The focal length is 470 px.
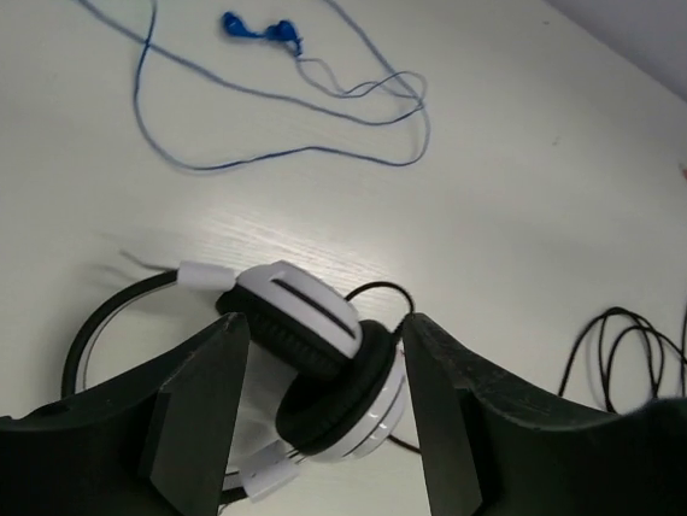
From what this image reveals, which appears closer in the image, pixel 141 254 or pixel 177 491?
pixel 177 491

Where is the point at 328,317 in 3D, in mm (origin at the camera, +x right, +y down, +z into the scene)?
(-9, 36, 281)

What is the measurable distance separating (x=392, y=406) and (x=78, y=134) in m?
0.276

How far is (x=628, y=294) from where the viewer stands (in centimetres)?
57.7

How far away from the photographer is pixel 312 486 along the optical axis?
352mm

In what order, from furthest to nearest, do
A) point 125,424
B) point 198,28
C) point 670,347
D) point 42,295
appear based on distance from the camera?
1. point 670,347
2. point 198,28
3. point 42,295
4. point 125,424

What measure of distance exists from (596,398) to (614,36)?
0.483 metres

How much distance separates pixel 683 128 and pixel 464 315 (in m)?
0.543

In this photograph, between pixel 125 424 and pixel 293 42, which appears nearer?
pixel 125 424

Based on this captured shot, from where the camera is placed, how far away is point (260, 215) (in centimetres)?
37.1

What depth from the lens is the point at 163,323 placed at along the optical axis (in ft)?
1.062

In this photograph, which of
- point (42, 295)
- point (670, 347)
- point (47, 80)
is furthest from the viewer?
point (670, 347)

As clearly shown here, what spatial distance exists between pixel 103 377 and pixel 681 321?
27.09 inches

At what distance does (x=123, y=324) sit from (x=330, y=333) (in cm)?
14.3

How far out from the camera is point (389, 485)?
15.08 inches

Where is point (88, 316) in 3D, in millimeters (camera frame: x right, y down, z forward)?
(-166, 38, 303)

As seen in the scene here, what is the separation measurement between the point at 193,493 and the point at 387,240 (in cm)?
33.9

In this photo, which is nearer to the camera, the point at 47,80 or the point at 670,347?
the point at 47,80

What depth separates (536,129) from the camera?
549 mm

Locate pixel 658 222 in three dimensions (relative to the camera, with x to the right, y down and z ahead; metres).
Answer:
(0.428, -0.048, 0.637)

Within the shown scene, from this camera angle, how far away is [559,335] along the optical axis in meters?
0.507

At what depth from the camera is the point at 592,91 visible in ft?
2.025

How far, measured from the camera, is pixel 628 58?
67.4 centimetres
